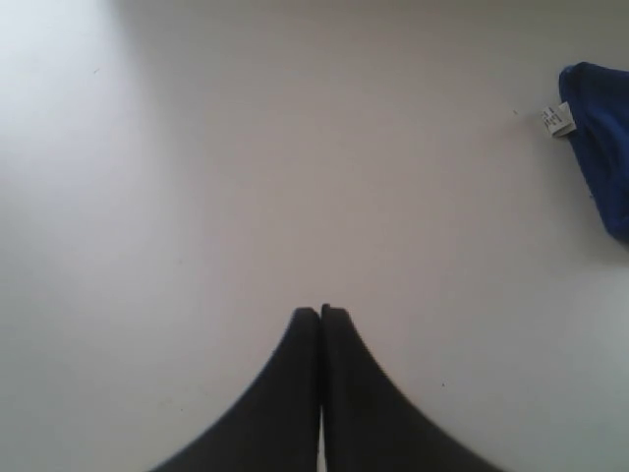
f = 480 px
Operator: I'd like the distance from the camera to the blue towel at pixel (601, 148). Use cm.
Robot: 32.8 cm
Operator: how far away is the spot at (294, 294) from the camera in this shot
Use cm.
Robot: 26.6 cm
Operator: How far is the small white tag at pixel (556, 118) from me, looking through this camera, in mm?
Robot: 367 mm
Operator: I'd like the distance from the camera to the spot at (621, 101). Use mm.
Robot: 360 mm
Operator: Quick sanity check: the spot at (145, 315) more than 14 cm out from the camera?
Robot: yes
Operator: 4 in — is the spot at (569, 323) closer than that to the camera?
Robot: no
